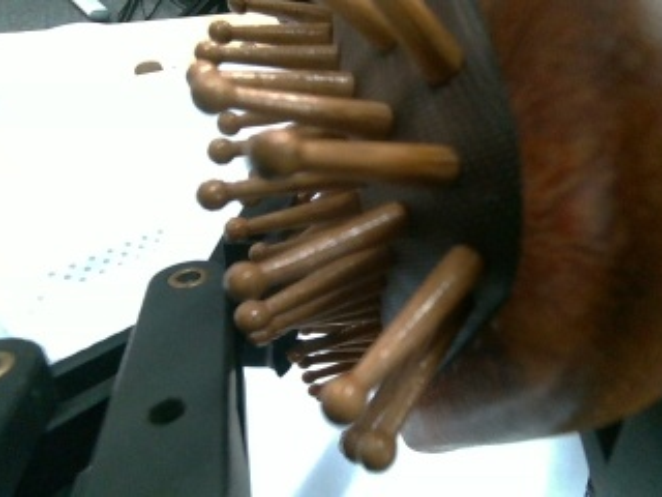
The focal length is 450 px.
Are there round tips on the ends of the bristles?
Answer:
Yes, they have round tips.
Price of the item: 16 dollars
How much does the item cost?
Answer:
The item costs 16 dollars.
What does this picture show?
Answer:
It shows a close-up of a wooden hairbrush with ball-tipped wooden bristles, next to black gripper parts above a white surface.
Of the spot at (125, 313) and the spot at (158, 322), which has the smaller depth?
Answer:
spot at (158, 322)
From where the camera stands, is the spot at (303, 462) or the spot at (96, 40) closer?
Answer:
spot at (303, 462)
